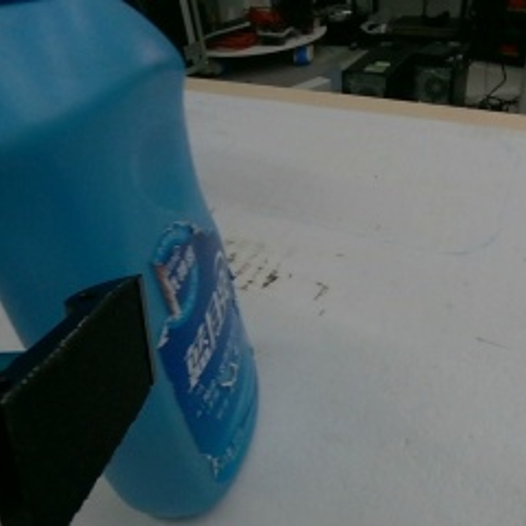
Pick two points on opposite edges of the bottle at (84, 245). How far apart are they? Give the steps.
Actual span ≈ 6.1 cm
Opposite edges: (0, 299), (193, 177)
Apparent span = sqrt((193 - 0)^2 + (299 - 177)^2) = 228 px
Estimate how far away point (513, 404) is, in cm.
21.4
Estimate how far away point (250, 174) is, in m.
0.398
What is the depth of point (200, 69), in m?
2.560
